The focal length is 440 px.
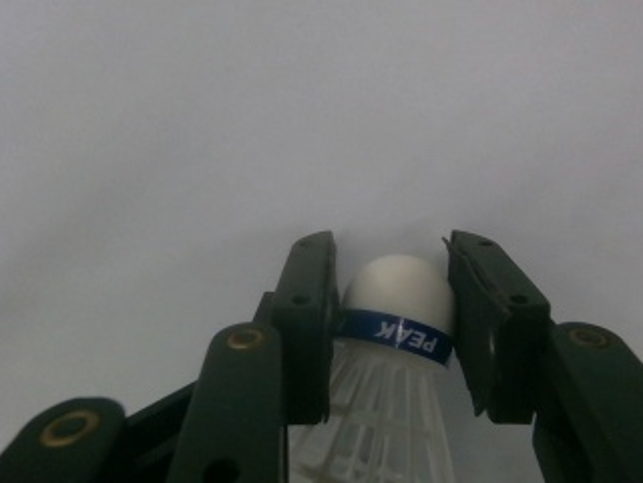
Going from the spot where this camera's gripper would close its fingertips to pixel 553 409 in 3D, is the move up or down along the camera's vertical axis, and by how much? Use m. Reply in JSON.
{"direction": "down", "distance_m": 0.019}

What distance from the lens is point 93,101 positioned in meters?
0.12

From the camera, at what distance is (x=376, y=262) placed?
3.85 inches

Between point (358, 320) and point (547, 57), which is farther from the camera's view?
point (547, 57)

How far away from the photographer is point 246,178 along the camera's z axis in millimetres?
119

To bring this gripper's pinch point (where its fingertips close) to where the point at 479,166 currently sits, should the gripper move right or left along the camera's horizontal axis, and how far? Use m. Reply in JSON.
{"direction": "right", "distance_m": 0.026}

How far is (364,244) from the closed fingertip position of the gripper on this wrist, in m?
0.009

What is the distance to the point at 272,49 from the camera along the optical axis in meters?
0.12

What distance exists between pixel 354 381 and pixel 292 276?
24mm

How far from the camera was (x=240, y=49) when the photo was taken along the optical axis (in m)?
0.12

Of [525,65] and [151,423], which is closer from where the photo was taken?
[151,423]

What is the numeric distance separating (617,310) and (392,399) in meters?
0.07

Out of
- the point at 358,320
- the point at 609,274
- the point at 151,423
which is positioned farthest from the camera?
the point at 609,274

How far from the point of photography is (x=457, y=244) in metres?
0.10

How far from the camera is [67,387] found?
0.369 ft

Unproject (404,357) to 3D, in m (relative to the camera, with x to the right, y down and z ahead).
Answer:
(0.017, 0.023, 0.085)

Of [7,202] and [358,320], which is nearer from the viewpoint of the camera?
[358,320]

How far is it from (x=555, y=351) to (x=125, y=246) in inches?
4.05

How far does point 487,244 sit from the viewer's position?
0.10 m

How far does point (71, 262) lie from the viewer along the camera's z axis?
11.7 cm

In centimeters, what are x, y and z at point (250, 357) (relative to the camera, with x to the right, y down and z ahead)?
(-1.1, 1.8, 6.7)

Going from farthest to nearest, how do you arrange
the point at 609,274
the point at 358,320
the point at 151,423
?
the point at 609,274
the point at 358,320
the point at 151,423

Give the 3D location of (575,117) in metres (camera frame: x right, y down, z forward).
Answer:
(0.072, -0.035, 0.118)

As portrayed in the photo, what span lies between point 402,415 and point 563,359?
0.03 m

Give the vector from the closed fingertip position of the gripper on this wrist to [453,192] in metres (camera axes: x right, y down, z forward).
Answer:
(0.019, -0.021, 0.004)

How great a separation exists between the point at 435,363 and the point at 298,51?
0.09 meters
